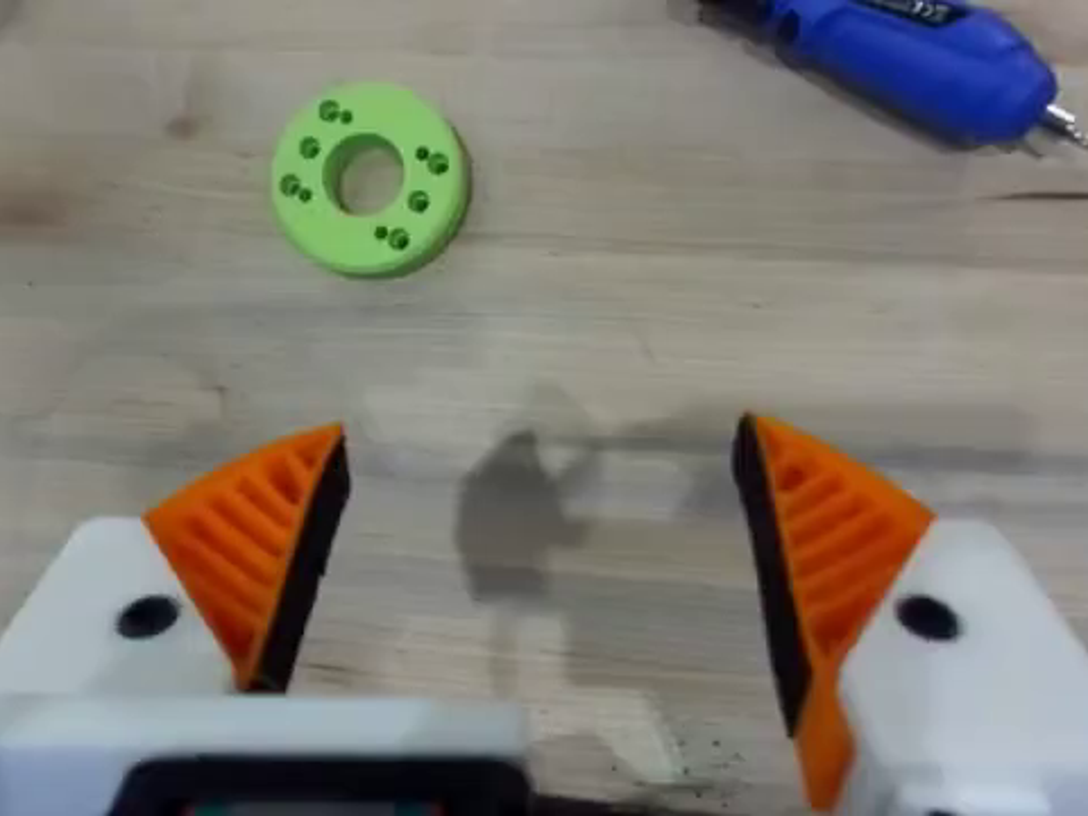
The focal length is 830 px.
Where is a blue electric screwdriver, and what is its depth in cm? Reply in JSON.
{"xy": [928, 55], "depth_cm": 33.5}
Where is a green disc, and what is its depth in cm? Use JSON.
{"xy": [370, 114], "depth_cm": 37.8}
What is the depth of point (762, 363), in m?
0.373
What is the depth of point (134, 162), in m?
0.412
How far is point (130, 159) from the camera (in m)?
0.412
